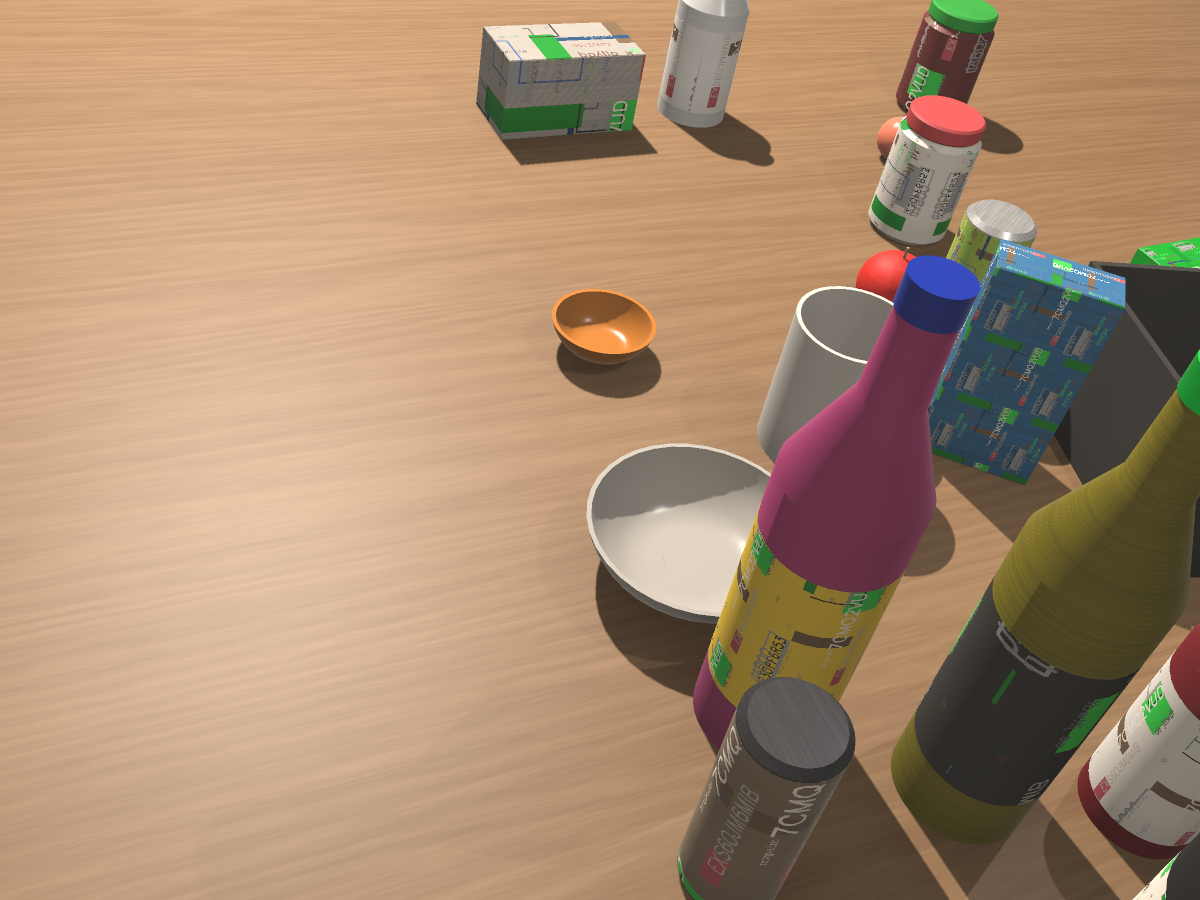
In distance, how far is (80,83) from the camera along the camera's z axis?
105.6 cm

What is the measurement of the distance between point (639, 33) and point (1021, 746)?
976mm

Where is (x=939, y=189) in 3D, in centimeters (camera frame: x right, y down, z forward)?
(29.6, -22.7, 103.3)

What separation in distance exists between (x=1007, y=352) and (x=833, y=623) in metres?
0.320

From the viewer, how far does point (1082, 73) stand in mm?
1438

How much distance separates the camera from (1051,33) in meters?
1.519

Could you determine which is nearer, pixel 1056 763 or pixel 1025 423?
pixel 1056 763

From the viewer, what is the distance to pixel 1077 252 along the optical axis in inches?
44.00

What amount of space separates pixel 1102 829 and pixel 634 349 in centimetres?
43.1

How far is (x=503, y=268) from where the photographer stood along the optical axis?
3.123ft

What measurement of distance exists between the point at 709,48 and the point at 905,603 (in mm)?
611

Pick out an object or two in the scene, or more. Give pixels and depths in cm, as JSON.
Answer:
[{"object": "bowl", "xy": [603, 325], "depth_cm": 90.9}]

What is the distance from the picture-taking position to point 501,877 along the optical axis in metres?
0.580

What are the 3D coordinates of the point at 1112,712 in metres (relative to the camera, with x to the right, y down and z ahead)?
(0.310, 0.159, 0.716)

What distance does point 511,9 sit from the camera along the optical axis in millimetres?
1313

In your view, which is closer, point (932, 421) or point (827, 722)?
point (827, 722)

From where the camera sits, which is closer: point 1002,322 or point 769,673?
point 769,673

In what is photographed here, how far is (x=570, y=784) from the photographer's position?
2.043 feet
